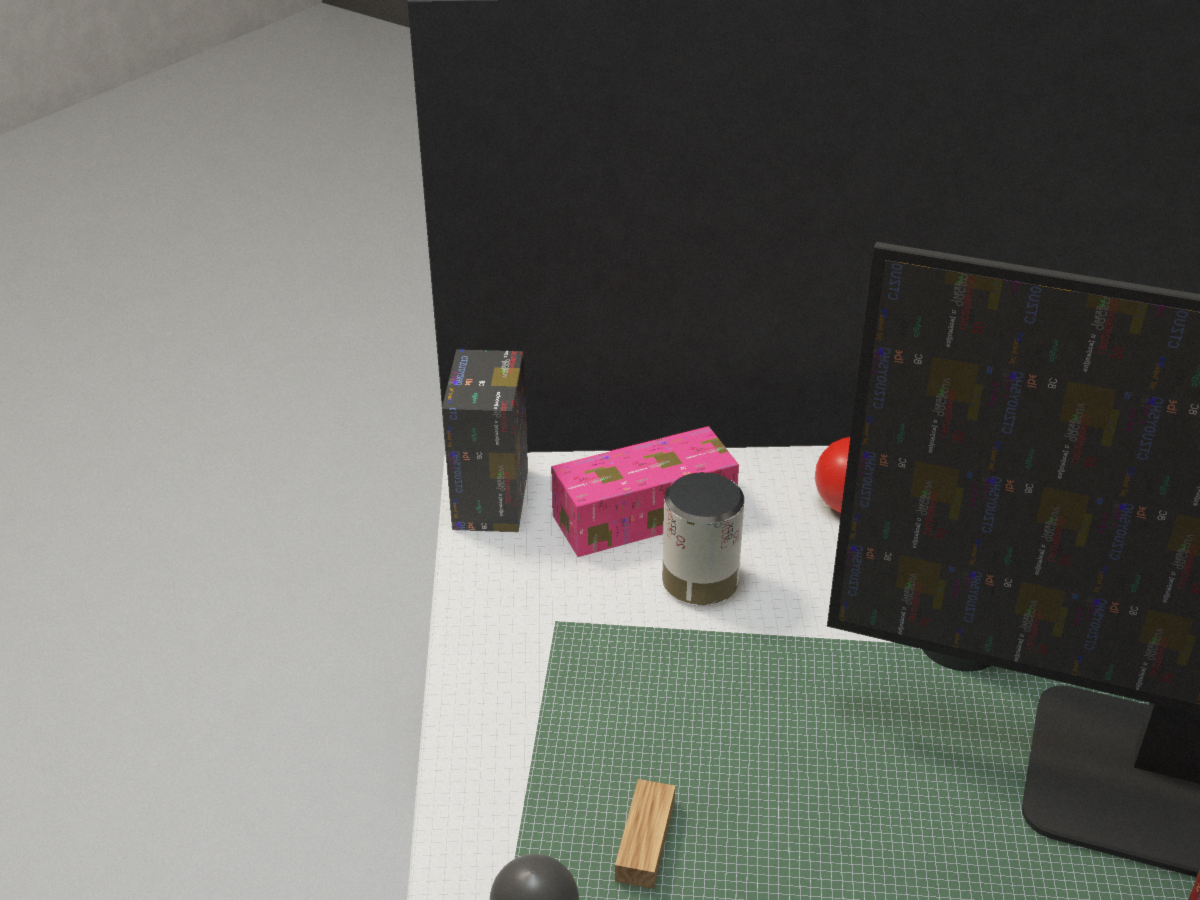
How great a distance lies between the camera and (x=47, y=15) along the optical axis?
14.122ft

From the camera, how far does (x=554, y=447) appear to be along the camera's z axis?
171.6cm

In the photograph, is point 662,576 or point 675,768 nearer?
point 675,768

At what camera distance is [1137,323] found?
38.22 inches

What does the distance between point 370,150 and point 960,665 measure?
10.695 feet

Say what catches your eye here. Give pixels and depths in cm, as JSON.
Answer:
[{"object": "can", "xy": [702, 538], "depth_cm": 132.8}]

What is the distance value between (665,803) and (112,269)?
291.9 centimetres

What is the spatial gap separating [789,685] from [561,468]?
0.319 meters

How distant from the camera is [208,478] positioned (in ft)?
9.827

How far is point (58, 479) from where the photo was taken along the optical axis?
2.994 metres

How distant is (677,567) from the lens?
1361 millimetres

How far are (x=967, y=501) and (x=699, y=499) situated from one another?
0.991 feet

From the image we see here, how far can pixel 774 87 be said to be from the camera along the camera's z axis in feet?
4.770

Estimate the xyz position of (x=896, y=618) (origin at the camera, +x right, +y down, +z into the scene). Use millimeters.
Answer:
(243, 138, 1191)

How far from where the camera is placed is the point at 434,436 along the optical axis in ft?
10.200

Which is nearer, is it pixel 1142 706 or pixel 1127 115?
pixel 1142 706

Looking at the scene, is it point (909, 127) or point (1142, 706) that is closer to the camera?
point (1142, 706)

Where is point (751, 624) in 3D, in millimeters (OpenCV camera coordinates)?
(142, 164, 1363)
